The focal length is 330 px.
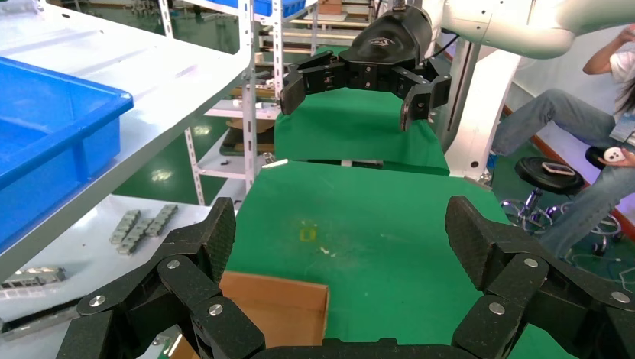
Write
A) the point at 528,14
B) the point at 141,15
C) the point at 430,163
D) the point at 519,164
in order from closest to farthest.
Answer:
the point at 528,14, the point at 430,163, the point at 519,164, the point at 141,15

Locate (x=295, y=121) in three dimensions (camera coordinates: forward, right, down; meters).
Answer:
(1.348, -0.090, -0.236)

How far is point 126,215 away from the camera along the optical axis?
84.0 cm

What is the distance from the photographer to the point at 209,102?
20.42 inches

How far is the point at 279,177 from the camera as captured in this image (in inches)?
32.82

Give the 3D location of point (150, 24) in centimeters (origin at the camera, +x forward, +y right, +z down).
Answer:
(451.2, -227.5, -210.4)

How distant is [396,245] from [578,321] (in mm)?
566

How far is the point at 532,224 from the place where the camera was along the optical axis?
2060 mm

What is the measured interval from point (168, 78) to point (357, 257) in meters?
0.456

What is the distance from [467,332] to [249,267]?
54.8cm

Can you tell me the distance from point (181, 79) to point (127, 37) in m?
0.201

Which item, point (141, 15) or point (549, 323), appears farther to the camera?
point (141, 15)

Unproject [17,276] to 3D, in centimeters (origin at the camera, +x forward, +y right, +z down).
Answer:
(66.4, -60.8, 19.6)

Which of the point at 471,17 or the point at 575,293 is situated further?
the point at 471,17

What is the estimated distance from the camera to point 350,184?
0.819 metres

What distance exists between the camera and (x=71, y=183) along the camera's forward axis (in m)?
0.291

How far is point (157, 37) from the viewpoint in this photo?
2.127 feet

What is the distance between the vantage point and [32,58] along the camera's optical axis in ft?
1.681

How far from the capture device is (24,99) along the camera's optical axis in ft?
1.166

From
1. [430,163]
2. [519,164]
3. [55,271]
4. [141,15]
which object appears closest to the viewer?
[55,271]

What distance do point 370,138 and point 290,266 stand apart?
0.865 metres

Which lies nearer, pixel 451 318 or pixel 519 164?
pixel 451 318

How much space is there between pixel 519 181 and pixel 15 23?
2.890m
